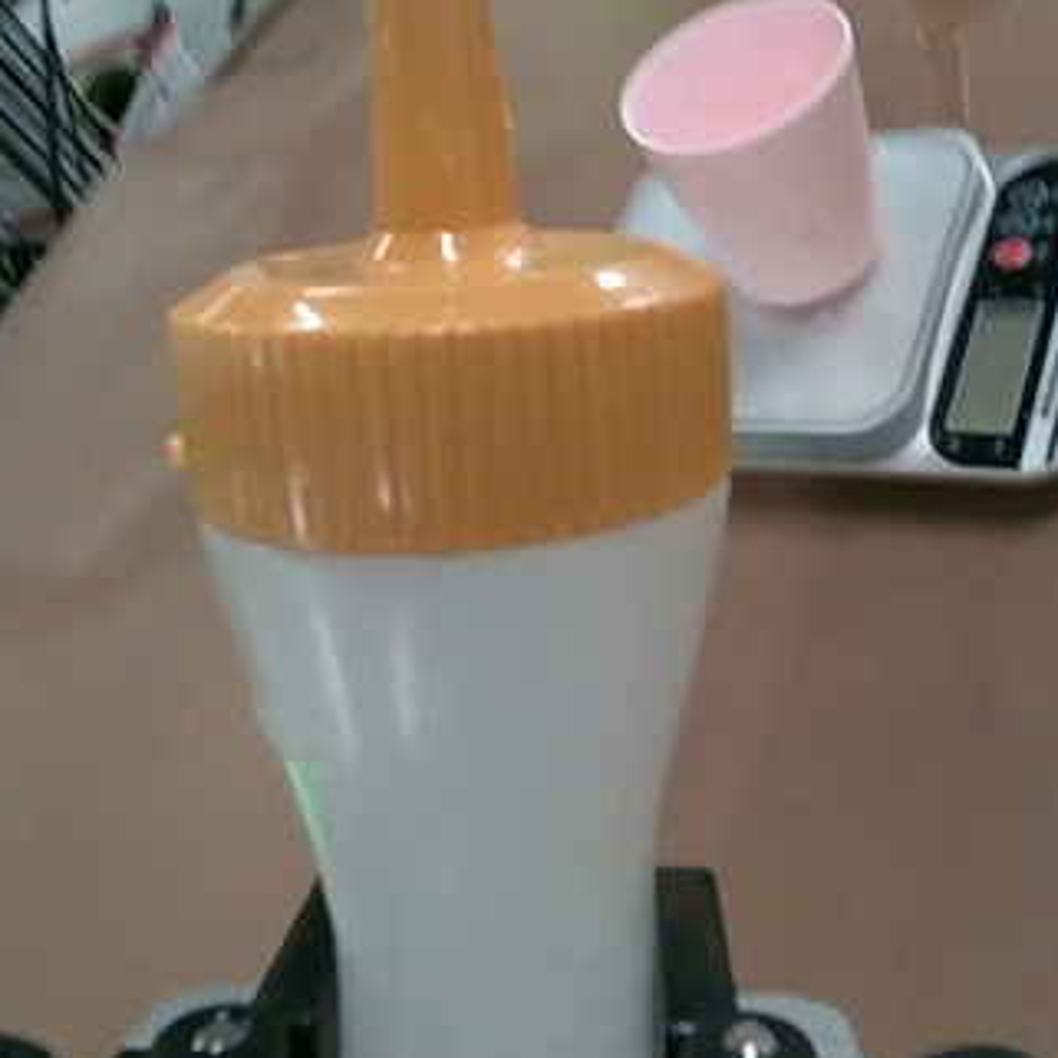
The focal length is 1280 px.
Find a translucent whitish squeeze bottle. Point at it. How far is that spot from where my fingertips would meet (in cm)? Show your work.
Where the fingertips would meet: pixel (523, 941), depth ≈ 16.4 cm
Translucent whitish squeeze bottle: pixel (456, 420), depth ≈ 9.7 cm
Forward = object depth − fingertip depth = 9.7 − 16.4 = -6.7 cm
Right of the fingertips ≈ -0.1 cm
Down from the fingertips ≈ -6.4 cm
Straight-line distance = √(forward² + right² + down²) = √((-6.7)² + (-0.1)² + (-6.4)²) = 9.3 cm
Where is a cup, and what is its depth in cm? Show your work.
Location: (743, 107)
Opposite edges: (723, 3), (778, 305)
Size in pixels = √((778 − 723)² + (305 − 3)²) = 307 px
True size ≈ 10.2 cm
Depth = focal length × true size ÷ size in pixels = 1280 × 10.2 ÷ 307 = 42.5 cm
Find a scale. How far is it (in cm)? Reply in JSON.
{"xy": [954, 370], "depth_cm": 42.5}
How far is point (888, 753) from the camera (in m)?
0.38
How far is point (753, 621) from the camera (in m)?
0.43
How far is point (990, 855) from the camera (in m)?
0.35
